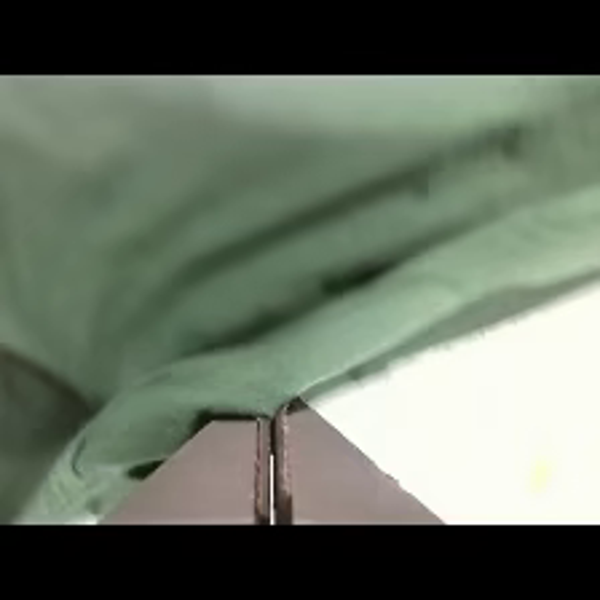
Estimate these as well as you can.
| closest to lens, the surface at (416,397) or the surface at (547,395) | The surface at (416,397) |
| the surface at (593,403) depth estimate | 0.502 meters |
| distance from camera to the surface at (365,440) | 0.380 meters |
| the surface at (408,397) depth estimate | 0.396 meters |
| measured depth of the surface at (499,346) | 0.435 meters |
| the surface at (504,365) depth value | 0.440 meters |
